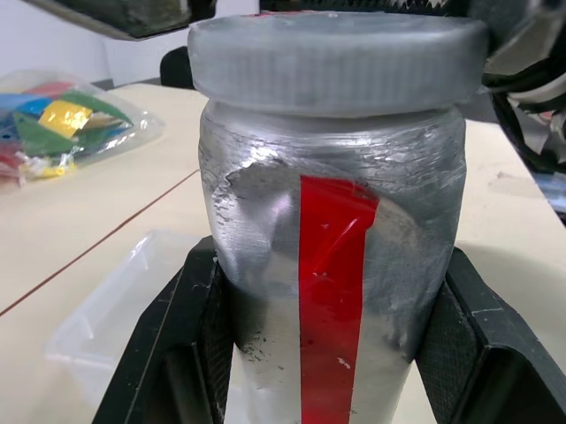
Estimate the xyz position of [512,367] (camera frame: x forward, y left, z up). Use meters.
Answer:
(0.056, -0.038, -0.026)

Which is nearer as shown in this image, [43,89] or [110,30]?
[110,30]

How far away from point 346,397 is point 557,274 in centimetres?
26.8

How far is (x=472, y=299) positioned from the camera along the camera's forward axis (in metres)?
0.064

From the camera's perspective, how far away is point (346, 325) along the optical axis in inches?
2.52

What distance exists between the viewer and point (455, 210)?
0.203 ft

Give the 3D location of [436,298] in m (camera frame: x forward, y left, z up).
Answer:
(0.070, -0.031, -0.017)

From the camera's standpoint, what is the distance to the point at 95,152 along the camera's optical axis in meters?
0.388

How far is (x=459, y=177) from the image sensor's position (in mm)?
60

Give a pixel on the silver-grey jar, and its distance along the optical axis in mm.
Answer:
[337, 265], 59 mm

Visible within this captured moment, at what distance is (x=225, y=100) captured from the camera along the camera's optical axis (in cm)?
5.7

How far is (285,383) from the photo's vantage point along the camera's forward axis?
0.076m

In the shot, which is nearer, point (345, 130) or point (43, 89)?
point (345, 130)

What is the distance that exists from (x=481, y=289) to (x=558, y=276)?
259 millimetres

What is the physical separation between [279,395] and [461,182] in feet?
0.195

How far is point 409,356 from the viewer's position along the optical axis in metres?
0.075

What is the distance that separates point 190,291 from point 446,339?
0.164ft
